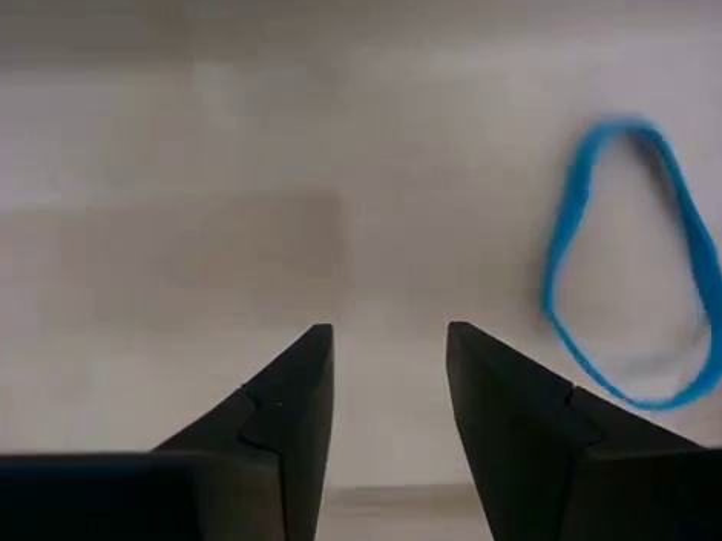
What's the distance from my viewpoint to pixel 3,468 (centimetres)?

3.3cm.

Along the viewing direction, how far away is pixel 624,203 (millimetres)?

126mm.

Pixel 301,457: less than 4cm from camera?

No.

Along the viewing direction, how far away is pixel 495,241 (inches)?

5.1in.

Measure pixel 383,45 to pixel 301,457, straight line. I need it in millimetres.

93mm.

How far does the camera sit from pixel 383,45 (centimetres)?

11.6cm.

